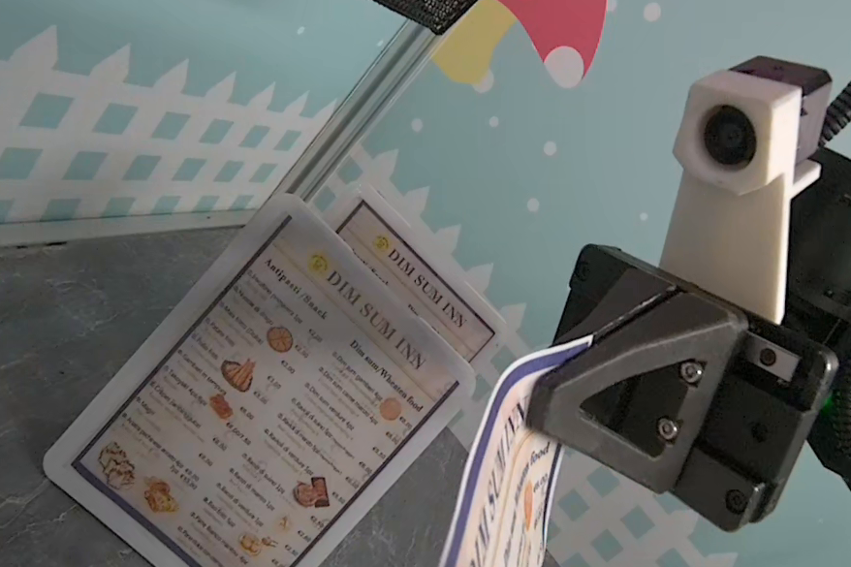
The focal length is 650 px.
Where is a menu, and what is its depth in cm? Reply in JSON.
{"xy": [241, 451], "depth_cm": 40.6}
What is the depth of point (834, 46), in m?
0.660
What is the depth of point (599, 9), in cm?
72.7
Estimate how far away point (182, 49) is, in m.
0.541
